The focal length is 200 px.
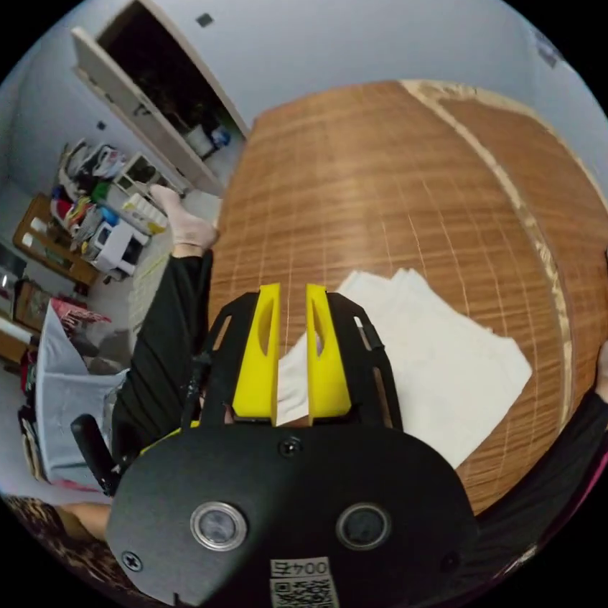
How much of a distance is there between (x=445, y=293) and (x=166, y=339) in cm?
63.8

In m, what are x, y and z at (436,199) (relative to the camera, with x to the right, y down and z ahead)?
(0.336, -0.254, 0.396)

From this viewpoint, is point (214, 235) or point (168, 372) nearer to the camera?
point (168, 372)

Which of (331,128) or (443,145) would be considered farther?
(331,128)

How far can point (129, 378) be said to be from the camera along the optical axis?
35.3 centimetres

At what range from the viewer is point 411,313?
0.32m

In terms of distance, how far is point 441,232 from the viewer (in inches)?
14.64

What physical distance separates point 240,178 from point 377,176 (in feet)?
1.78

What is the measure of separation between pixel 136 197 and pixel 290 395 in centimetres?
293.5

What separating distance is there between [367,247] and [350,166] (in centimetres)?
31.4

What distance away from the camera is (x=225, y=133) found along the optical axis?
2.68 metres

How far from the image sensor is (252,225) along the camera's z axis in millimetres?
572

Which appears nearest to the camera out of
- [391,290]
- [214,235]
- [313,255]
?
[391,290]

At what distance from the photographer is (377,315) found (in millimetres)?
342

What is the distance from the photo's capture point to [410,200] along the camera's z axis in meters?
0.42

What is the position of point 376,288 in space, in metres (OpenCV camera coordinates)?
(0.134, -0.028, 0.356)

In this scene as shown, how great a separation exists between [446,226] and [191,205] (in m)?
2.85

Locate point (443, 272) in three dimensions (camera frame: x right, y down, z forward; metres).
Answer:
(0.286, -0.061, 0.348)

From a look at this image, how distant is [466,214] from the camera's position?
35.8 cm

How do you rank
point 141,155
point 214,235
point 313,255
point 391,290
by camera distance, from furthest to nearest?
point 141,155 → point 214,235 → point 313,255 → point 391,290

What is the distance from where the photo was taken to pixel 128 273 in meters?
2.21

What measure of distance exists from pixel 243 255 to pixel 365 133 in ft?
2.10
